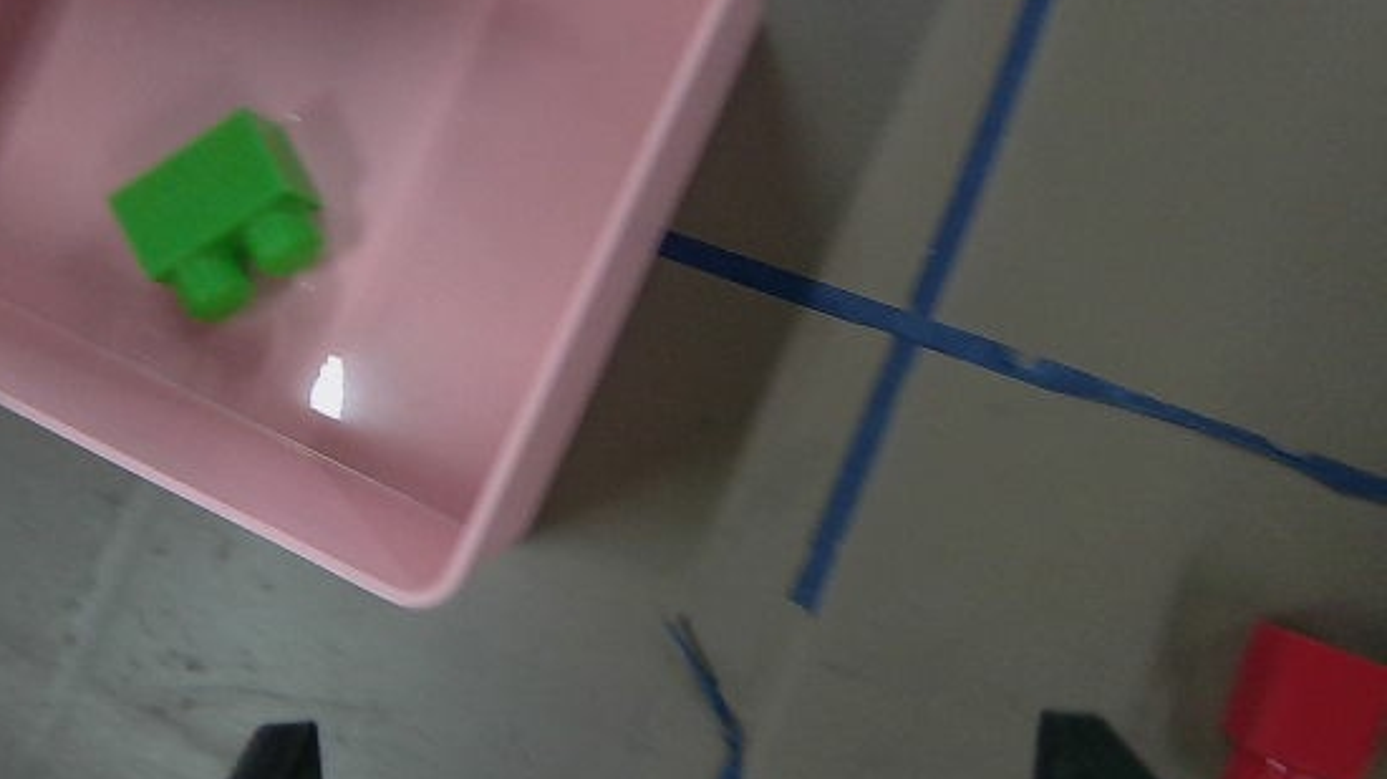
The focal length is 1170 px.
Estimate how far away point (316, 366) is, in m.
0.435
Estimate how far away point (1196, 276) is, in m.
0.395
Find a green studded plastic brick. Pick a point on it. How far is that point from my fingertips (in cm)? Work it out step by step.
Where the fingertips would meet: at (671, 744), depth ≈ 16.0 cm
Green studded plastic brick: at (230, 207), depth ≈ 41.9 cm
Ahead = object depth - fingertip depth = 41.9 - 16.0 = 25.9 cm
Right of the fingertips ≈ -13.8 cm
Down from the fingertips ≈ -9.9 cm
Total distance = √(ahead² + right² + down²) = √(25.9² + (-13.8)² + (-9.9)²) = 31.0 cm
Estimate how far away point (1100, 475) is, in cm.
39.4
